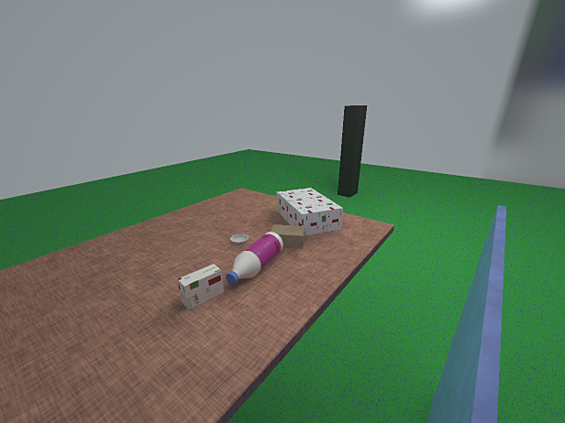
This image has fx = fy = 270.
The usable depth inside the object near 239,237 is 1 cm.
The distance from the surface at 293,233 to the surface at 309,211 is 11 cm.
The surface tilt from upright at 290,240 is 1°.
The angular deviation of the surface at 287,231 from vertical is 88°.
